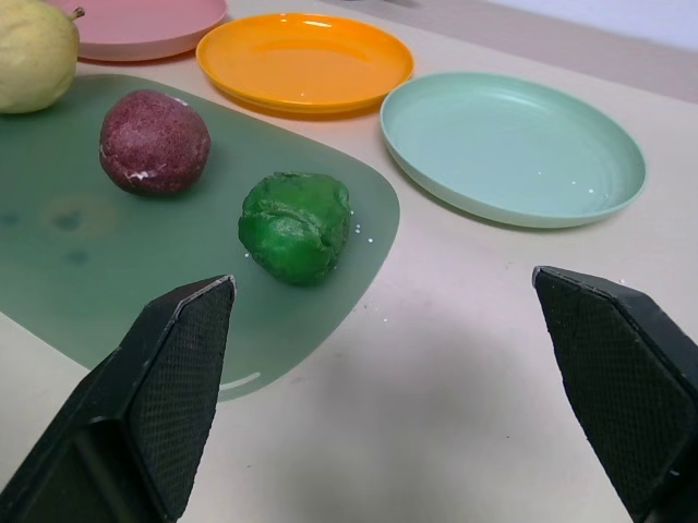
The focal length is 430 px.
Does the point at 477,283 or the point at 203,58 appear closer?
the point at 477,283

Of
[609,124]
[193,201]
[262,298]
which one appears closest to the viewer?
[262,298]

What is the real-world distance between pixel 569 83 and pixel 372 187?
30.7 cm

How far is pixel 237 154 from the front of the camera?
0.978ft

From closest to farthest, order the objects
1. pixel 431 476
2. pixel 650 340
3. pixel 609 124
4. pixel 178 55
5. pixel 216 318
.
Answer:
1. pixel 650 340
2. pixel 216 318
3. pixel 431 476
4. pixel 609 124
5. pixel 178 55

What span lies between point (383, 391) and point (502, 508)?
0.205 feet

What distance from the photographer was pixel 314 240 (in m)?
0.19

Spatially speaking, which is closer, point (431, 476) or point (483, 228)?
point (431, 476)

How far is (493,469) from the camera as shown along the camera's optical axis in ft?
0.55

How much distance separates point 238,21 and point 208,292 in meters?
0.43

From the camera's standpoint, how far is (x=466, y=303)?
22.8 cm

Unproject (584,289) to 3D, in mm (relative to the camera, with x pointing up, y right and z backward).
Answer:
(-5, 45, -81)

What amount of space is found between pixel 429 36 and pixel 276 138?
11.44 inches

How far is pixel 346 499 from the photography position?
6.20 inches

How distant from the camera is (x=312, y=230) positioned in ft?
0.64

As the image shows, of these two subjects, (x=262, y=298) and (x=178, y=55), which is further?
(x=178, y=55)

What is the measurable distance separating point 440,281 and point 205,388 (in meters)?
0.17

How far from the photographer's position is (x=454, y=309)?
22.4 cm

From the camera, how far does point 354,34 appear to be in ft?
1.44

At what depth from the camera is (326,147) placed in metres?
0.32

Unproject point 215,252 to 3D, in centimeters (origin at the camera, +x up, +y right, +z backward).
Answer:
(0.5, -7.1, -23.5)

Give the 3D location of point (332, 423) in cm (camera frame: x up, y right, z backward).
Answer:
(-6.7, -0.5, -17.7)

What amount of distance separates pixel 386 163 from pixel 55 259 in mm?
212
